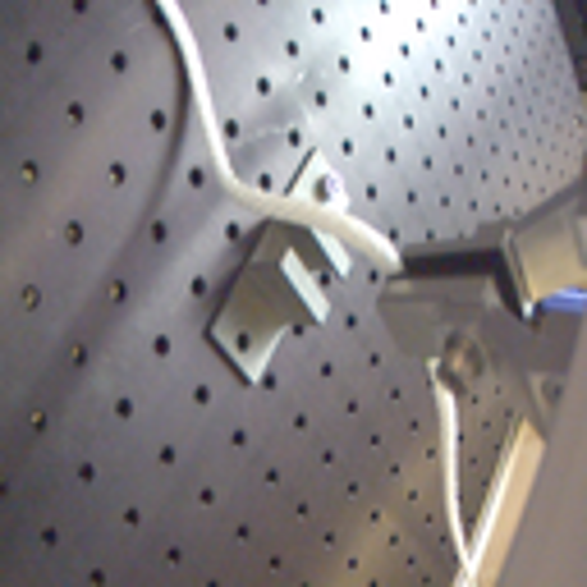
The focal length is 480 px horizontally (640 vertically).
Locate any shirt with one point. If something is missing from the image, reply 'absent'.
absent
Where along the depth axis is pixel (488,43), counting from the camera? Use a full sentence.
The picture puts pixel (488,43) at a depth of 344 millimetres.
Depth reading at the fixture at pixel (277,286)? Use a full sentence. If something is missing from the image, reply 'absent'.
The fixture at pixel (277,286) sits 204 millimetres from the camera.
